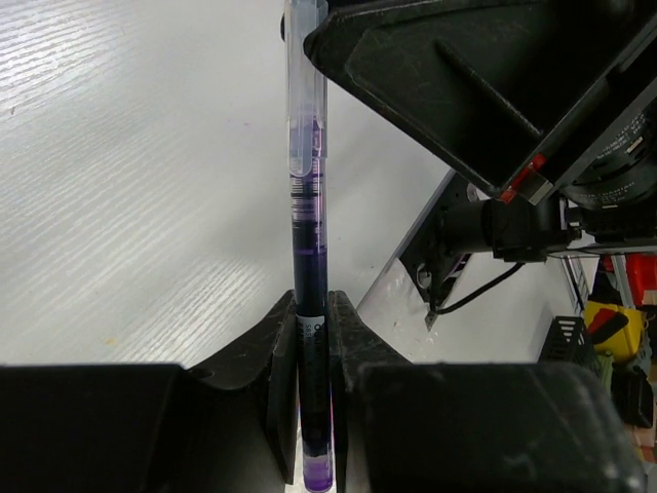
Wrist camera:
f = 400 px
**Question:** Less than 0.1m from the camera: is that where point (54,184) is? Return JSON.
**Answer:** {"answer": false}

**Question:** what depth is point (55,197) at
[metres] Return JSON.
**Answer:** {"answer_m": 0.221}

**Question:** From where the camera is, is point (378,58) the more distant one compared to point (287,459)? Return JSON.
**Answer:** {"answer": true}

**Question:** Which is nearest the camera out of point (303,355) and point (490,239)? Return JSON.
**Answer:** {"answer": "point (303,355)"}

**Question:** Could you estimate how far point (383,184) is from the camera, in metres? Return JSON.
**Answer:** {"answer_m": 0.431}

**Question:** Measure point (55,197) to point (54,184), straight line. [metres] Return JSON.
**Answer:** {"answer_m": 0.007}

